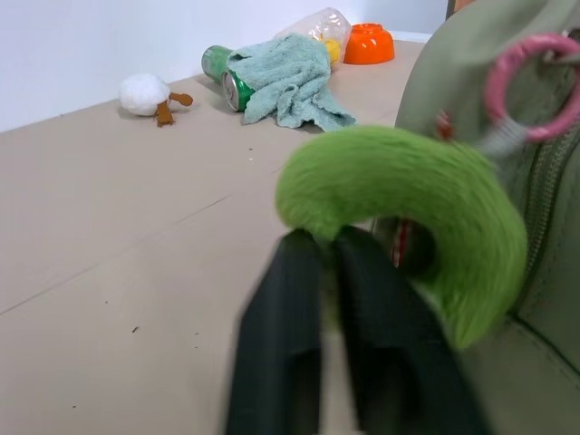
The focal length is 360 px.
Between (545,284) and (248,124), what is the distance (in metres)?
0.389

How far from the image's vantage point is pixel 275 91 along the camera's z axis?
1.427ft

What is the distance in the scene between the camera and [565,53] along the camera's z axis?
0.077m

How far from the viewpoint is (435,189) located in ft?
0.261

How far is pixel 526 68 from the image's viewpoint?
0.081 m

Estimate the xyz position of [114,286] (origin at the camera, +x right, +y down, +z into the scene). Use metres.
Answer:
(-0.117, 0.046, 0.236)

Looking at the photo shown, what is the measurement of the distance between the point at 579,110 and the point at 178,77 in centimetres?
66.4

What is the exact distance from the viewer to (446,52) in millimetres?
94

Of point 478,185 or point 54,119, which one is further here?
point 54,119

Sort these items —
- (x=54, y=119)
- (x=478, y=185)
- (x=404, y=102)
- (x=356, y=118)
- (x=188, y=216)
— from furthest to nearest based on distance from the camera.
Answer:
(x=54, y=119)
(x=356, y=118)
(x=188, y=216)
(x=404, y=102)
(x=478, y=185)

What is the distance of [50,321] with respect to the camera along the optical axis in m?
0.217

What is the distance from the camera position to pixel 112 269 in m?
0.250

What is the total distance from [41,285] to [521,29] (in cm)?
29.4

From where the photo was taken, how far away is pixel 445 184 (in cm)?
7.8

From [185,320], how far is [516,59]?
0.632 feet

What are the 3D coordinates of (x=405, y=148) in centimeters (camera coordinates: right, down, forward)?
(2.6, -1.6, 8.1)

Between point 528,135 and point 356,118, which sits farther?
point 356,118
